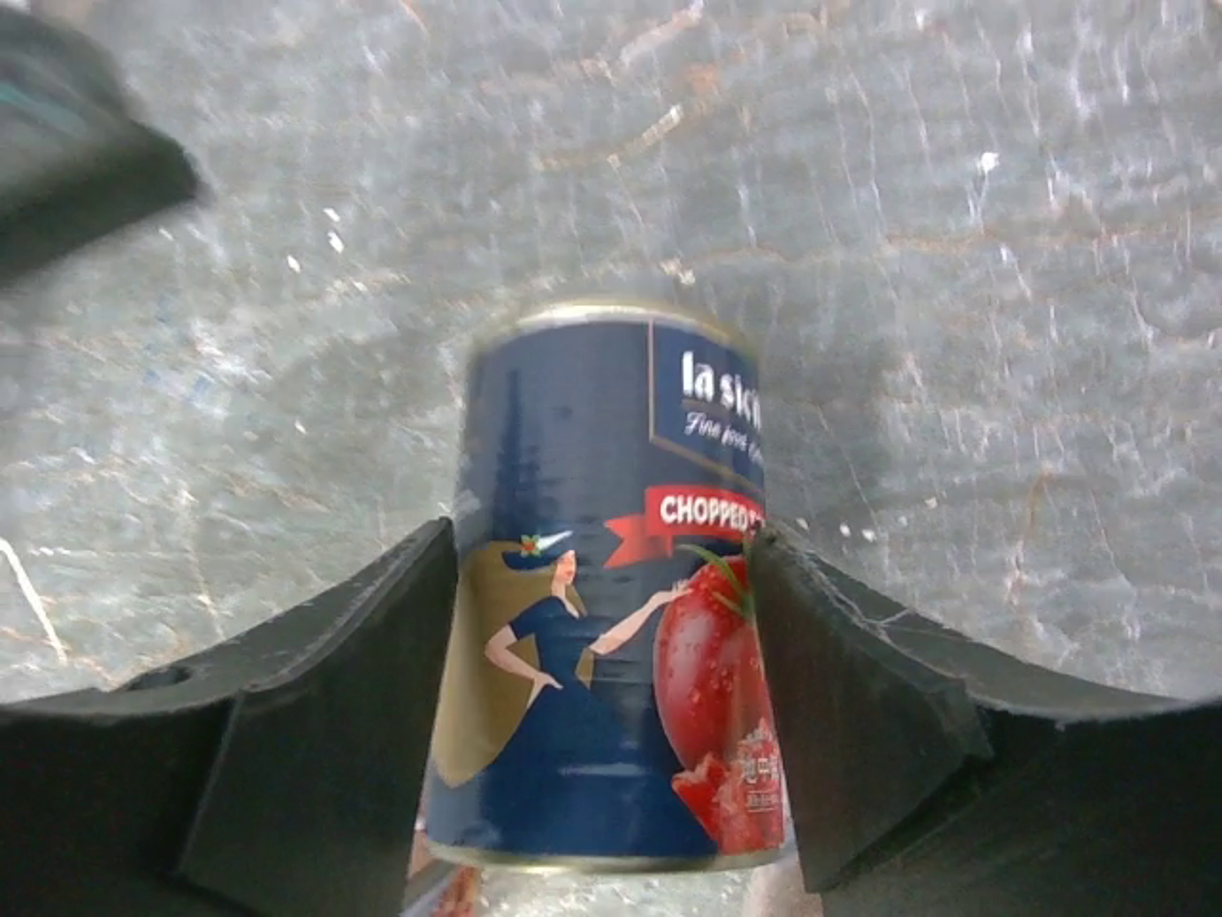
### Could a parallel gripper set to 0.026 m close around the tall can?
No

